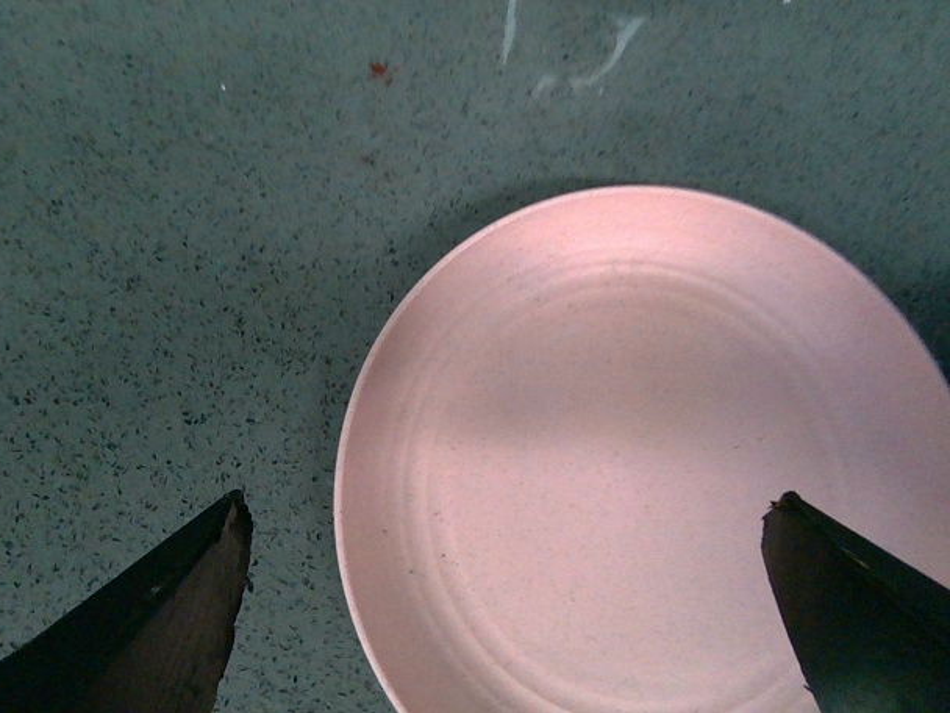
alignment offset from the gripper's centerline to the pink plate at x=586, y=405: right 4 cm, down 6 cm
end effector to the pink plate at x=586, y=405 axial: 12 cm
